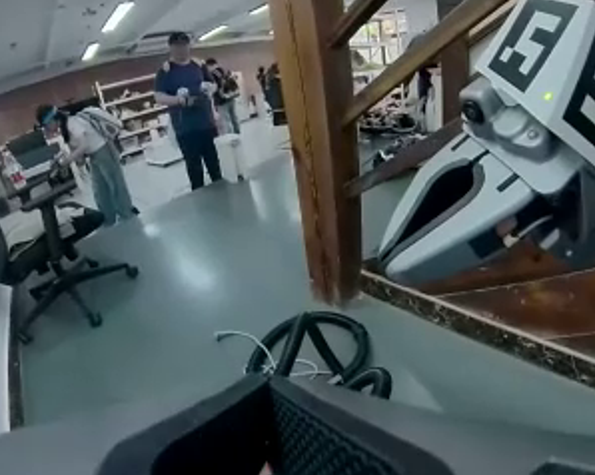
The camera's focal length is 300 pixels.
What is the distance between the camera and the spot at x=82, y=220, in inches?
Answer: approximately 44.7 in
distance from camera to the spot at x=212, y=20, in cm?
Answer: approximately 454.8 cm
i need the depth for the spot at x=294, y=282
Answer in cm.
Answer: approximately 133.9 cm
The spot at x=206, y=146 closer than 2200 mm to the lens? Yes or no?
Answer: no
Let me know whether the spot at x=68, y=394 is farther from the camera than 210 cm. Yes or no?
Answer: no
